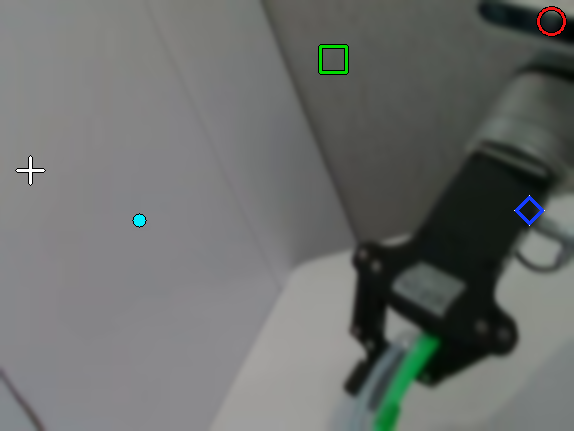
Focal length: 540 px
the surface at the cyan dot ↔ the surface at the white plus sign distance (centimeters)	9
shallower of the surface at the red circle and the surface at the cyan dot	surface at the red circle
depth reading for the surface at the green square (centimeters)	64
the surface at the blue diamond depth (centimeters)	18
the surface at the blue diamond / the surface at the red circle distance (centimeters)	6
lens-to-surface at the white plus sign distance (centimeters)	37
